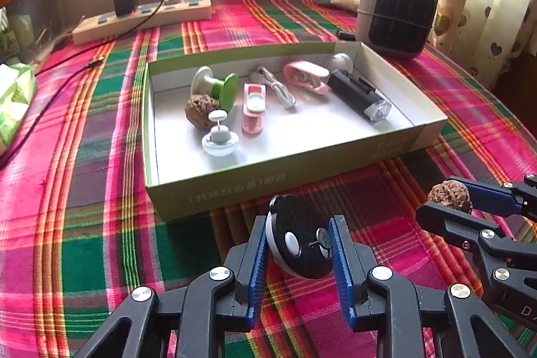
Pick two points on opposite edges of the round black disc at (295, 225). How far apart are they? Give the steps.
Real span ≈ 3.6 cm
Endpoints: (293, 195), (301, 278)
Apparent span = sqrt((301 - 293)^2 + (278 - 195)^2) = 83 px
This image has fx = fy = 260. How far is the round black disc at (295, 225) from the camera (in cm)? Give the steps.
Distance from the camera = focal length * real span / apparent span = 260 * 3.6 / 83 = 11.3 cm
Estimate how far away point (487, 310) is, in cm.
5.2
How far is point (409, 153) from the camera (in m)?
0.223
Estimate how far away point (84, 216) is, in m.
0.131
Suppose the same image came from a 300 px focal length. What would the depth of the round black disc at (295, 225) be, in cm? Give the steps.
Distance from the camera = focal length * real span / apparent span = 300 * 3.6 / 83 = 13.0 cm
